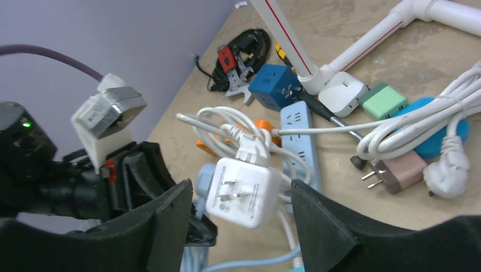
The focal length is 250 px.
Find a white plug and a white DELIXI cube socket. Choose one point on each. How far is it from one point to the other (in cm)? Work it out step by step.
White plug: at (345, 89), depth ≈ 34.8 cm
White DELIXI cube socket: at (241, 203), depth ≈ 22.1 cm
Gap across the image ≈ 19.4 cm
Depth gap = 34.8 - 22.1 = 12.7 cm
Total distance = sqrt(gap across the image^2 + depth gap^2) = sqrt(19.4^2 + 12.7^2) = 23.2 cm
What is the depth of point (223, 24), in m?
0.819
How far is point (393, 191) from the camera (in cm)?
26.5
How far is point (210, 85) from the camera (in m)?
0.633
